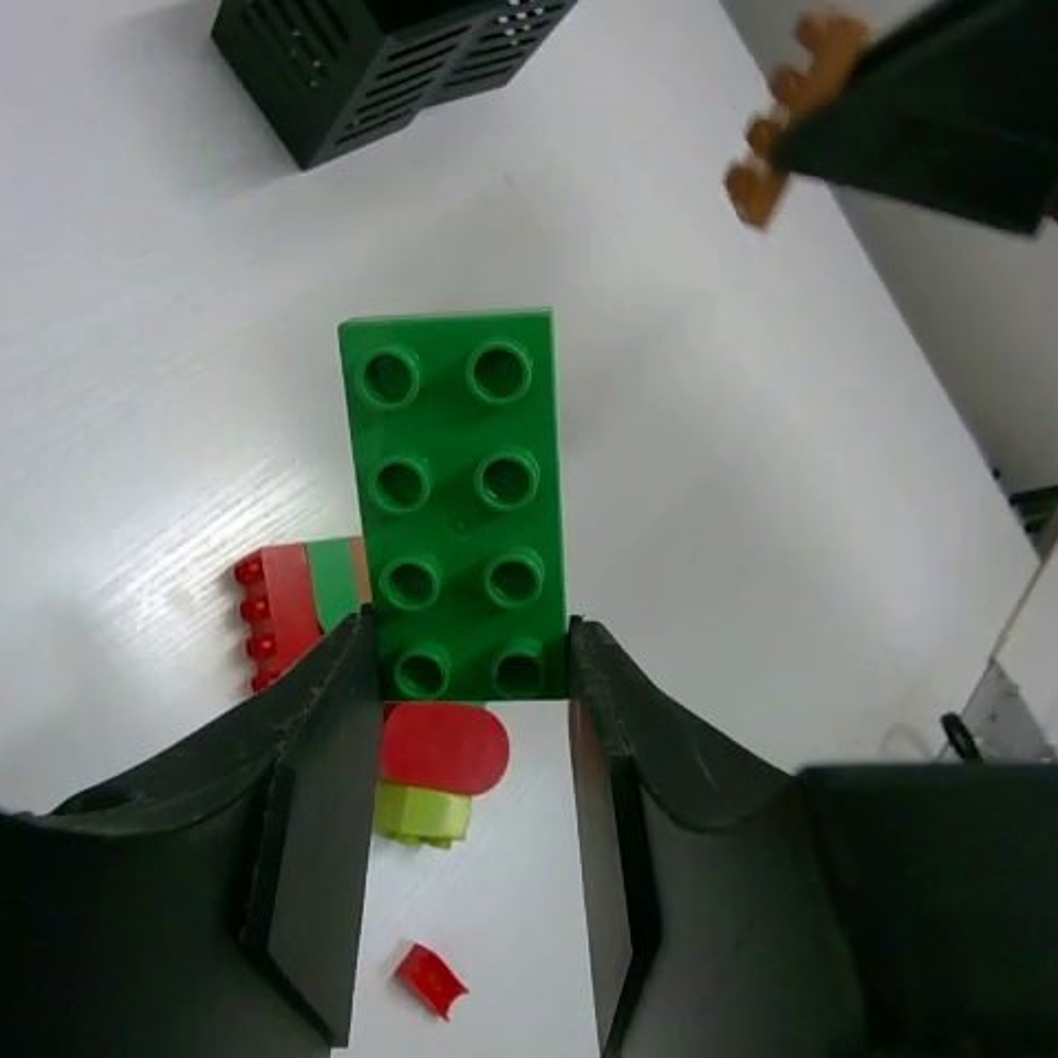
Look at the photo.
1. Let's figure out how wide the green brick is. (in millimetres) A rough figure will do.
31
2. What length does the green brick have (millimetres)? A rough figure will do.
62
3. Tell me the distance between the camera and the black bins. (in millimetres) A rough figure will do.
355
